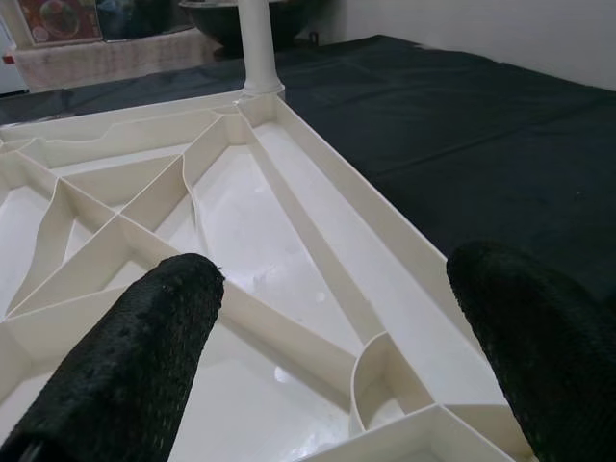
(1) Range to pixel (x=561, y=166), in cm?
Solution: 36.9 centimeters
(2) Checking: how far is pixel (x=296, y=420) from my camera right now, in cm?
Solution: 15.9 centimeters
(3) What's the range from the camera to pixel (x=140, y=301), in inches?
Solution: 2.8 inches
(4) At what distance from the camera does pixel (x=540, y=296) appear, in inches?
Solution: 2.8 inches
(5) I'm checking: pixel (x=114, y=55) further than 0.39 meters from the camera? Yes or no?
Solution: yes
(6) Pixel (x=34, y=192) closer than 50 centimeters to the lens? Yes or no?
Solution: yes
